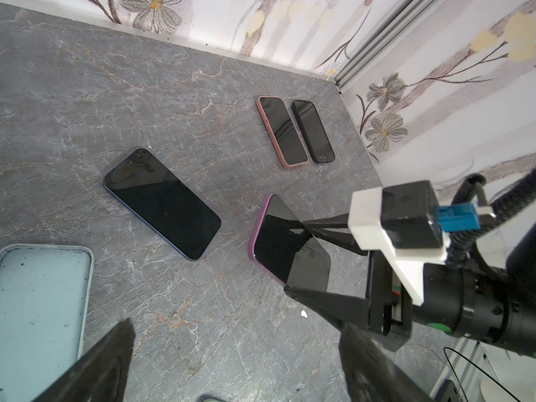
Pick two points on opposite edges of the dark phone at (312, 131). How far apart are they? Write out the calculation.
Real span: about 15.1 cm
Edges: (300, 100), (325, 162)
Span in the image = sqrt((325 - 300)^2 + (162 - 100)^2) = 67 px
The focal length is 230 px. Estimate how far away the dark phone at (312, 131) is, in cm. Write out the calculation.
Depth = focal length * real span / span in the image = 230 * 15.1 / 67 = 51.8 cm
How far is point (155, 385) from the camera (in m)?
0.23
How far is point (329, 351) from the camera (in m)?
0.35
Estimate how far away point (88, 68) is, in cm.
31.2
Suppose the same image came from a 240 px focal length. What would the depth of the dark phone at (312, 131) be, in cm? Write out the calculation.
Depth = focal length * real span / span in the image = 240 * 15.1 / 67 = 54.1 cm
